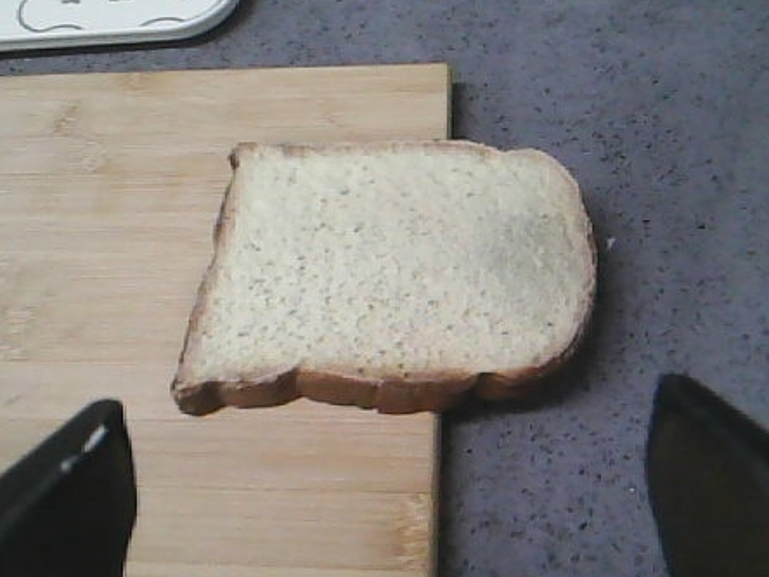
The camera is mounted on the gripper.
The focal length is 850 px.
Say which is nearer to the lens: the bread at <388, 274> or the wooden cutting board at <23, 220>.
the bread

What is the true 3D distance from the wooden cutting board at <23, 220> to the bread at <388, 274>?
16.3 centimetres

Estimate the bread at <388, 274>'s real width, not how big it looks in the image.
13.7 centimetres

